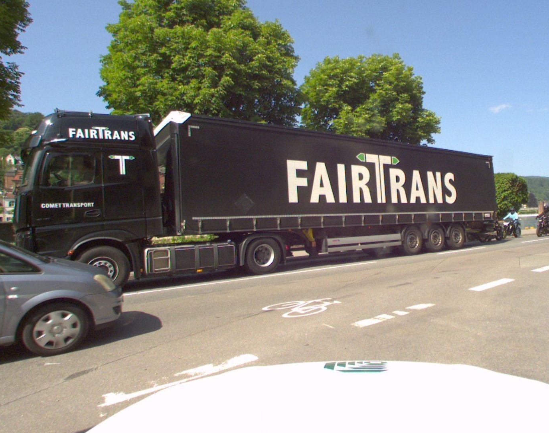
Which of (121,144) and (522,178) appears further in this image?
(522,178)

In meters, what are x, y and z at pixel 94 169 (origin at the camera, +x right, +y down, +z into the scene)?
(-3.69, -0.99, 9.17)

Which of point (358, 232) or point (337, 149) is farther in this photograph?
point (358, 232)

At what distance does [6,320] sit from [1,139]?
1467 centimetres

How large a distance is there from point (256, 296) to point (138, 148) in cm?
440

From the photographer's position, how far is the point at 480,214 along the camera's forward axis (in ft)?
49.3

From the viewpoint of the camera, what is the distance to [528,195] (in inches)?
1039

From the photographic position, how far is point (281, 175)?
10870 millimetres

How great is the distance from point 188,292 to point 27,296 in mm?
3784

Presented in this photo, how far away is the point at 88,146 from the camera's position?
902 cm

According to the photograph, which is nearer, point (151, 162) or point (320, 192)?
point (151, 162)

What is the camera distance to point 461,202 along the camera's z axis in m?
14.7

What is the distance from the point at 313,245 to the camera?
11.8m

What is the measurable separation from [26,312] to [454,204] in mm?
13767

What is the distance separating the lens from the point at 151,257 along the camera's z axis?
369 inches

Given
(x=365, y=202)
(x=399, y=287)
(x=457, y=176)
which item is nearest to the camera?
(x=399, y=287)

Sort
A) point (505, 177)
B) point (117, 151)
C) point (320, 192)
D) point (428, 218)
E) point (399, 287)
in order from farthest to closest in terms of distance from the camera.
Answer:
point (505, 177) > point (428, 218) > point (320, 192) > point (117, 151) > point (399, 287)

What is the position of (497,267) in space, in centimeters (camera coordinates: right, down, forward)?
(574, 130, 903)

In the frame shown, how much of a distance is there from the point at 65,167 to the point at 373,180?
28.1 ft

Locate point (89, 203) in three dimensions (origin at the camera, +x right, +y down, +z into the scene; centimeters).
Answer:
(-368, -26, 890)

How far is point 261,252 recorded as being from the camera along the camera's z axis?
10.8m

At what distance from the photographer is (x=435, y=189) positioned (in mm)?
14020

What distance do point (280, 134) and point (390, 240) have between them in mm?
5678
